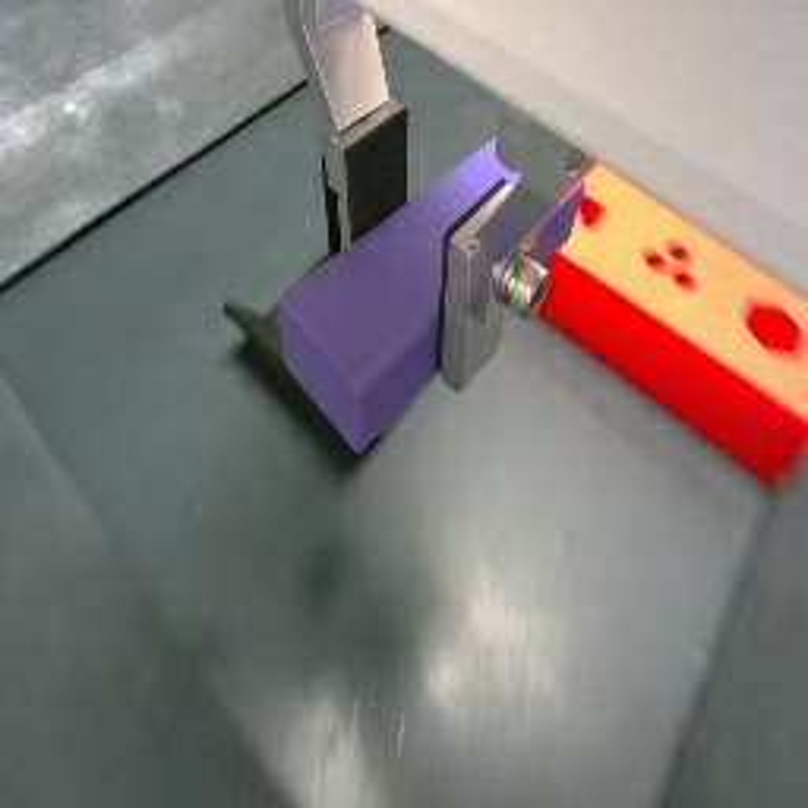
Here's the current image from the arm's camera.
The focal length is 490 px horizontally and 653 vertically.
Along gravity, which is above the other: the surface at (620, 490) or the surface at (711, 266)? The surface at (711, 266)
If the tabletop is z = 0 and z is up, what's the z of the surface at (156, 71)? 0.050 m
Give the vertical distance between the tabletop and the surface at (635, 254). 0.049 m
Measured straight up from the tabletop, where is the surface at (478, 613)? 0.000 m
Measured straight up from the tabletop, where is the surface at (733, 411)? 0.028 m
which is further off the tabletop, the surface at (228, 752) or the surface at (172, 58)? The surface at (172, 58)
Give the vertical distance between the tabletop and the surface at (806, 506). 0.020 m
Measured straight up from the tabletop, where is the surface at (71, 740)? 0.053 m
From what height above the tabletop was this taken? 0.274 m
